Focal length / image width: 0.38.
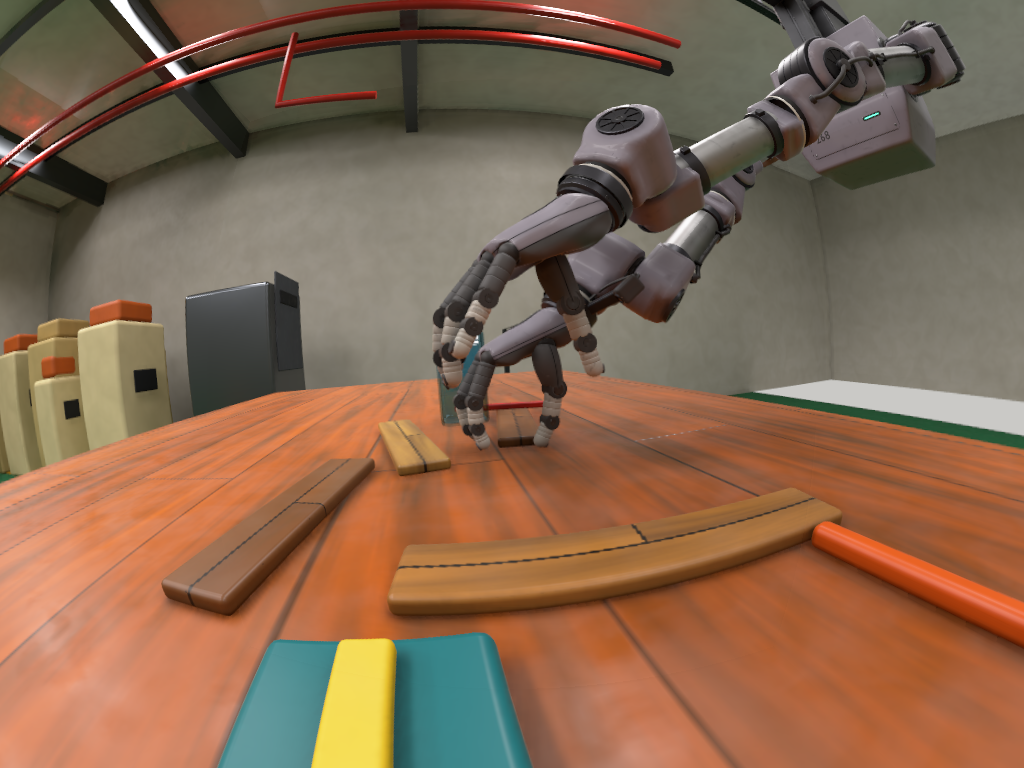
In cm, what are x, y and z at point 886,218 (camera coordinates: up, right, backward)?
(304.4, 688.8, -427.2)

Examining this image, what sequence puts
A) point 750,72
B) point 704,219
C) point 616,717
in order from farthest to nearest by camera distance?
point 750,72
point 704,219
point 616,717

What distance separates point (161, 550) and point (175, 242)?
6.097 meters

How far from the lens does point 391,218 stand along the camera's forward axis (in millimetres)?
4386

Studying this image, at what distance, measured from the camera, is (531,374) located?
1.415m

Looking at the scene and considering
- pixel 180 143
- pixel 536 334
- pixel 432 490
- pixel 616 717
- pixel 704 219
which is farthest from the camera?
pixel 180 143

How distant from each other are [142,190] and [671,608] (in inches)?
286.34

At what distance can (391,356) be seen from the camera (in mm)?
4541

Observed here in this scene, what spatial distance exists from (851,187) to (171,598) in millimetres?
1097

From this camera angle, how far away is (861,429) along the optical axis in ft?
1.026

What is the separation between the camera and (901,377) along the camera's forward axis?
4.514 meters

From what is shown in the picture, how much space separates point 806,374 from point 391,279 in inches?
293.64

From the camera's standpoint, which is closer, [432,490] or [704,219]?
[432,490]

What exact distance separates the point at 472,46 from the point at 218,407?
442.4cm

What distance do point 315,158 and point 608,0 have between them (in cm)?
400.0

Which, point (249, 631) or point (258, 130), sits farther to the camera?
point (258, 130)

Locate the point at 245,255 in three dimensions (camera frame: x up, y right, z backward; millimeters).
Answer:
(1664, -3452, -4014)

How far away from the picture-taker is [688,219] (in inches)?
17.10

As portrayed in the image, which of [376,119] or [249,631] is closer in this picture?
[249,631]

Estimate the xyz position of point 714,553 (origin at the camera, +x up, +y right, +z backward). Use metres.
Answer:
(-0.077, 0.092, -0.148)

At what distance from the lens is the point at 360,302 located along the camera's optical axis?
4.406m

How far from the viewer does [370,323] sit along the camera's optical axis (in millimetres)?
4454

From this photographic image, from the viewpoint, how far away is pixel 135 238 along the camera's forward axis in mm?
3525
